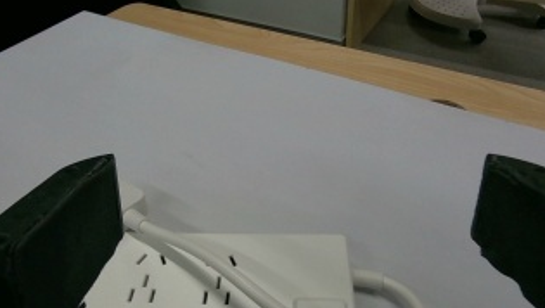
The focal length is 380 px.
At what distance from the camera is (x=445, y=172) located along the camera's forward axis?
0.986 feet

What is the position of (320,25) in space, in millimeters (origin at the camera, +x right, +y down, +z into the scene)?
(197, -526, 1521)

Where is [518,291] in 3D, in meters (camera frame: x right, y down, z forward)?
(0.147, 0.082, 0.231)

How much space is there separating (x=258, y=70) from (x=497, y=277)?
298mm

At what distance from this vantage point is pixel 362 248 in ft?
0.841

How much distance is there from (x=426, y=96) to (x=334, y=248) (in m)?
0.243

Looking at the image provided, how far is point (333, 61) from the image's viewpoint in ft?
1.511

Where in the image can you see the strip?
(243, 305)

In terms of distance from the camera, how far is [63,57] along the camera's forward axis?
0.475 metres

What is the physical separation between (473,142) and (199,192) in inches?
9.18

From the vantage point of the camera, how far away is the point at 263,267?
0.223 metres

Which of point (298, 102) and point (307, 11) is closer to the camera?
point (298, 102)

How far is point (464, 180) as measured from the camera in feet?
0.964

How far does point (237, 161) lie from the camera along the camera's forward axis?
0.322m

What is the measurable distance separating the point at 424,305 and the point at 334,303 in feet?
0.204

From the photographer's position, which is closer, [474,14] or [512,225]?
[512,225]

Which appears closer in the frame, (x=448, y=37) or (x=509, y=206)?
(x=509, y=206)

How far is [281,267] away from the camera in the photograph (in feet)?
0.732
